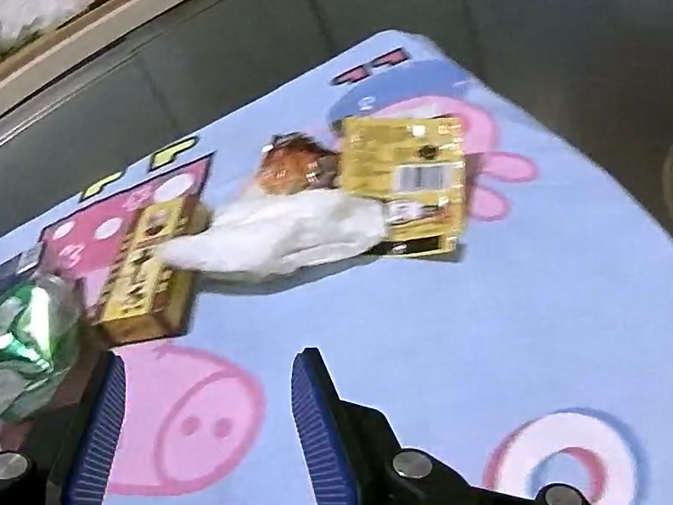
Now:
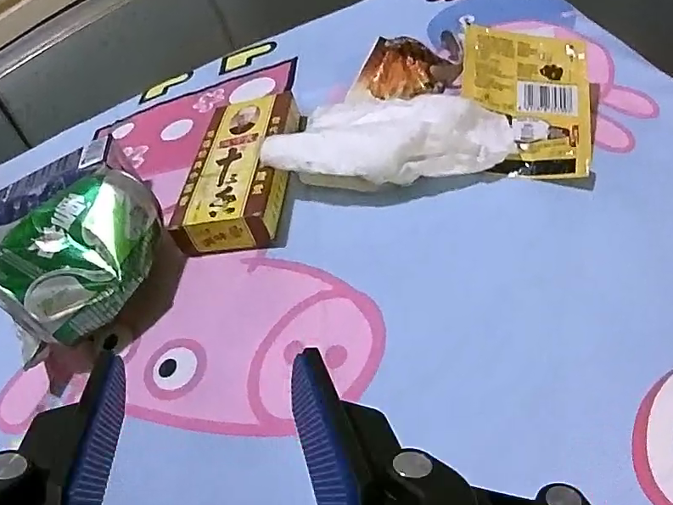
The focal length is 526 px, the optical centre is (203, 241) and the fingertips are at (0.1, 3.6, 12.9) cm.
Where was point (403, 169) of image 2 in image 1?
[283, 261]
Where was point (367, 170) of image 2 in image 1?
[250, 265]
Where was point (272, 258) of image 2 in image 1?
[176, 346]
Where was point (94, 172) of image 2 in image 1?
[29, 277]
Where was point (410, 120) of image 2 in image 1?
[289, 217]
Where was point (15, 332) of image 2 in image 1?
out of view
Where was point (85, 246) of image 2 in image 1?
[21, 343]
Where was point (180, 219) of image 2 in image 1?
[100, 316]
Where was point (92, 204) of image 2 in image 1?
[26, 307]
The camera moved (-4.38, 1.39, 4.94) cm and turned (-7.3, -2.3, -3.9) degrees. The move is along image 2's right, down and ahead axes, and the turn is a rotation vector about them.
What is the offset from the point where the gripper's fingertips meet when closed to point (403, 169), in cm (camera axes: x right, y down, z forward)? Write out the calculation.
Match in image 1: (283, 261)
Lens distortion: too large to triangulate
Depth by eye ≈ 25.7 cm
Right of the camera ≈ 10.4 cm
Down from the camera ≈ -3.8 cm
Offset = (right, down, depth) - fingertips = (10.4, -3.8, 25.7) - (0.1, 3.6, 12.9) = (10.3, -7.4, 12.8) cm
Would closing now pinch that exact spot? no
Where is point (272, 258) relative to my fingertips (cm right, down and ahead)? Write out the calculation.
Match in image 1: (176, 346)
Lens distortion: small
With the camera's turn undone = (176, 346) rotated by (7.3, 2.3, 3.9) degrees = (193, 276)
Disparity in x = 193 - 272 = -79 px
Pixels from centre = 193 - 203 = -10 px
Depth = (focal length · move right - pixels from centre · move ahead) / disparity = (526 · (-4.38) - (-10) · 4.94) / (-79) = (-2303.88 - (-49.4)) / (-79) = -2254.48 / (-79) = 28.5 cm
Right of the camera = (x - centre x) · depth / focal length = (272 - 203) · 28.5 / 526 = 3.7 cm
Down from the camera = (y - centre y) · depth / focal length = (258 - 241) · 28.5 / 526 = 0.9 cm
Offset = (right, down, depth) - fingertips = (3.7, 0.9, 28.5) - (0.1, 3.6, 12.9) = (3.6, -2.7, 15.6) cm
Would closing now pinch that exact spot? no
